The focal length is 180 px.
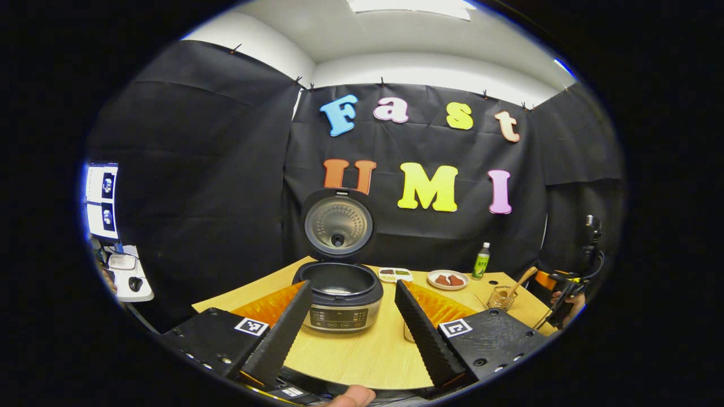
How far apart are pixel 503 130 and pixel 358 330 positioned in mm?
1315

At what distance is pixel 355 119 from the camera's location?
0.98 m

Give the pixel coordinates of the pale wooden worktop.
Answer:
[362, 350]

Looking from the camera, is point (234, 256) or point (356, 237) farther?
point (234, 256)

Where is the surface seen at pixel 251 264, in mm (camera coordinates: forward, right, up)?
(830, -606, -359)

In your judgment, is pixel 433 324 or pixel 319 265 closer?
pixel 433 324

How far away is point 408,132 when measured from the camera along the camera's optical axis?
91.8cm

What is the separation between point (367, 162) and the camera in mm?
976

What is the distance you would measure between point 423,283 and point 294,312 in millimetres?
717

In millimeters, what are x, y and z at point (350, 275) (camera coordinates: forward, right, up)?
(471, -27, -213)

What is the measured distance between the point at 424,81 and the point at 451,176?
2.599ft

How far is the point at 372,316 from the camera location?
0.34 meters

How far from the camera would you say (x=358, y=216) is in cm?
47.9

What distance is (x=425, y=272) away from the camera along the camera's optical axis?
80.0 centimetres

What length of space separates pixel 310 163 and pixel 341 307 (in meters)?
0.90

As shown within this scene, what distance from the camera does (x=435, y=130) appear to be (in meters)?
0.88

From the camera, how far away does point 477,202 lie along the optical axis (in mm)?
826

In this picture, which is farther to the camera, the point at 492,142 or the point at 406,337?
the point at 492,142
